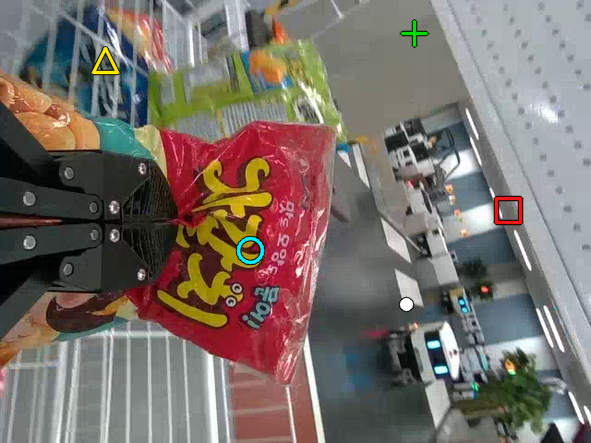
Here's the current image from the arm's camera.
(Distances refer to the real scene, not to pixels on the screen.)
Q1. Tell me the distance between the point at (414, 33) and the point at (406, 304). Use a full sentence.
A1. From the point at (414, 33) to the point at (406, 304) it is 14.9 ft.

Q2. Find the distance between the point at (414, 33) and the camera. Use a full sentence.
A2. The point at (414, 33) lies at roughly 6.0 ft from the camera.

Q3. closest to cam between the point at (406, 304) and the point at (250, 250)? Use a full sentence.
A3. Looking at the point at (406, 304) and the point at (250, 250), what sits nearer the lens is the point at (250, 250).

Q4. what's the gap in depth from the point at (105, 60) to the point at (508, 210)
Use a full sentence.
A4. Relative to the point at (105, 60), the point at (508, 210) is further back by 21.5 ft.

